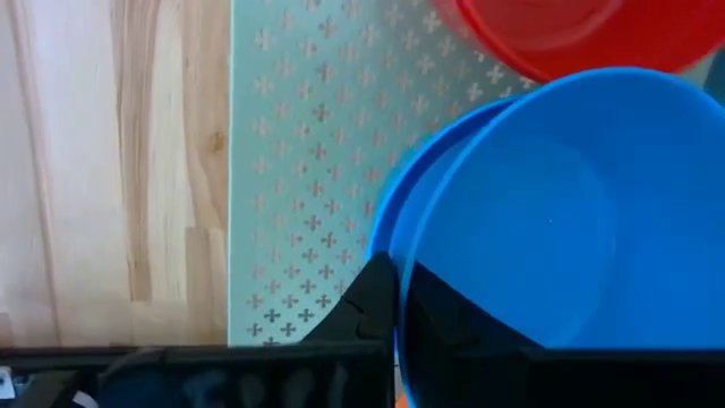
Find the distance between the blue mini bowl located at <566, 227> and the camera. Report lengths in mm. Answer: 137
Find the distance between the pale perforated rack located at <307, 170> and the camera. Report lengths in mm. Answer: 157
Find the distance between the spot at <158, 265> and the camera. Report lengths in mm. Answer: 298
